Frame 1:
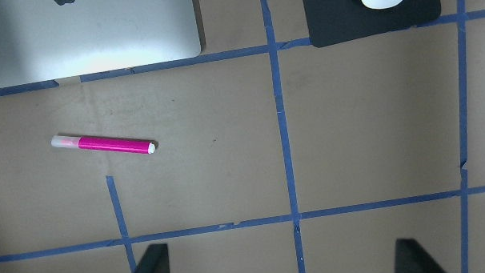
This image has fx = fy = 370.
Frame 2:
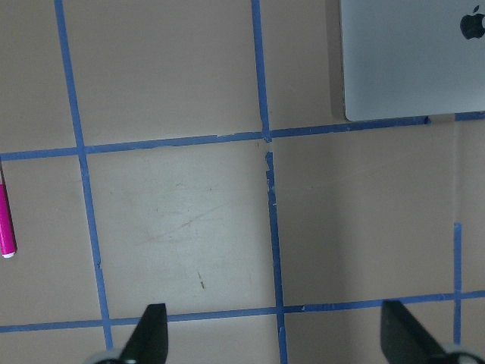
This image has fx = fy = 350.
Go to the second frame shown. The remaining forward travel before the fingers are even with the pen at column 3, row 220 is 11.7 in.
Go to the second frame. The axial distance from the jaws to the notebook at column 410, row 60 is 11.4 in.
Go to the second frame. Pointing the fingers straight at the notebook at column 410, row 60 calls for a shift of 7.3 in right and 6.9 in up.
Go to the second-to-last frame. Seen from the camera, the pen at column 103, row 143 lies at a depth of 19.5 in.
